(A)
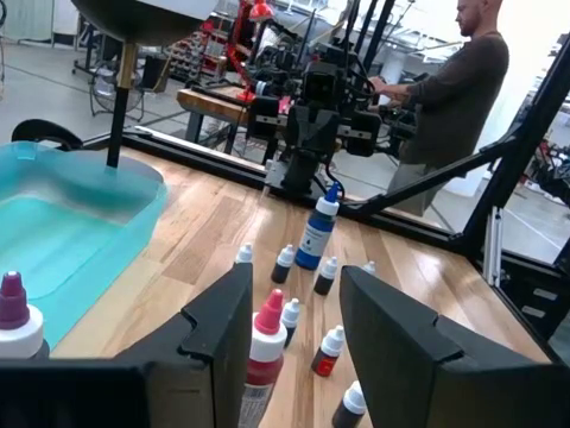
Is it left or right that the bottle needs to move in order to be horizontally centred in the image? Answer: Right
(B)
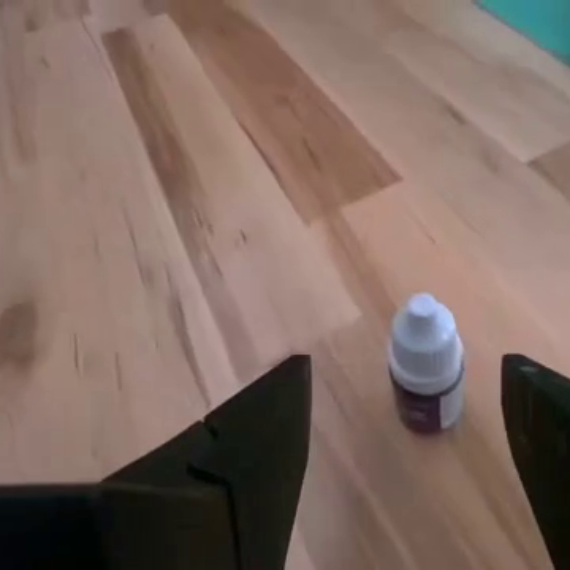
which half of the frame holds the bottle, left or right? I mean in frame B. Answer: Right
